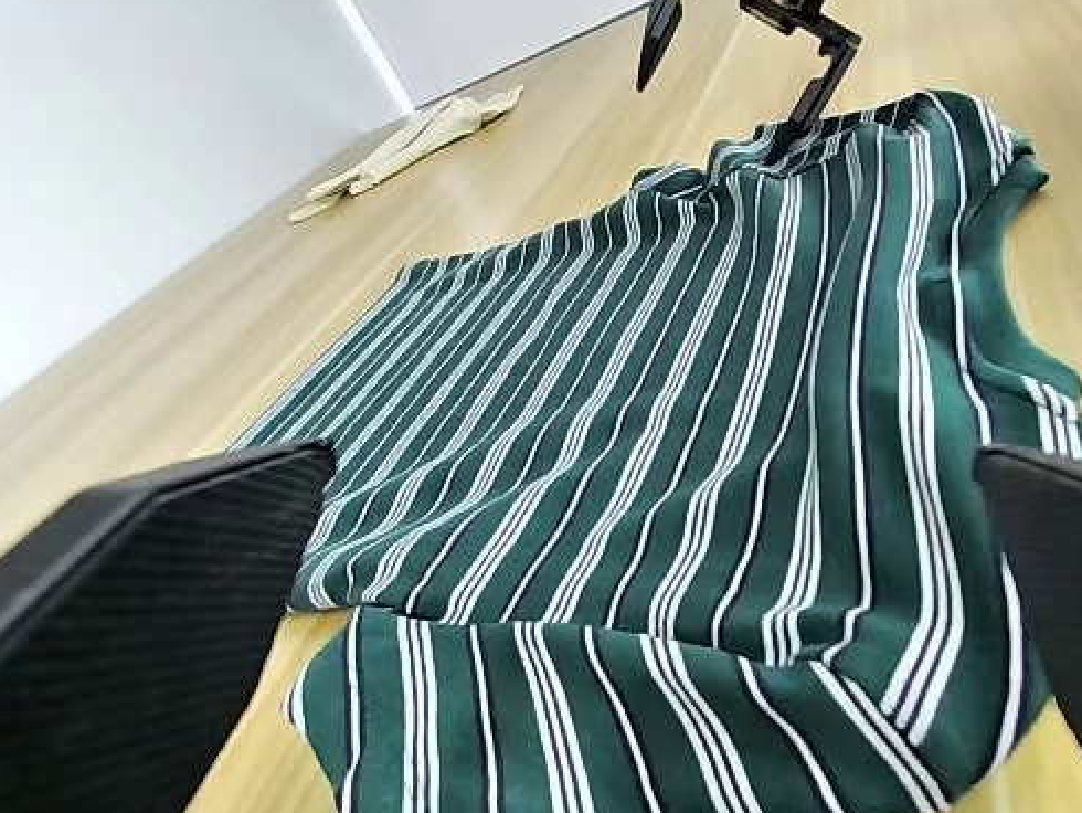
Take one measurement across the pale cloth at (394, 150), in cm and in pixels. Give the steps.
Real size ≈ 27.0 cm
Endpoints: (306, 198), (500, 93)
Size in pixels = √((500 − 306)² + (198 − 93)²) = 221 px
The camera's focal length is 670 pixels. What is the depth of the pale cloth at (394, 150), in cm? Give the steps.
Depth = focal length × real size ÷ size in pixels = 670 × 27.0 ÷ 221 = 81.9 cm
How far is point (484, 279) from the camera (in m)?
0.444
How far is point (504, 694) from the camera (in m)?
0.179
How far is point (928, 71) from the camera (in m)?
0.411
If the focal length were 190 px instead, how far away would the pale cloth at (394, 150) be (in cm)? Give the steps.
Depth = focal length × real size ÷ size in pixels = 190 × 27.0 ÷ 221 = 23.2 cm
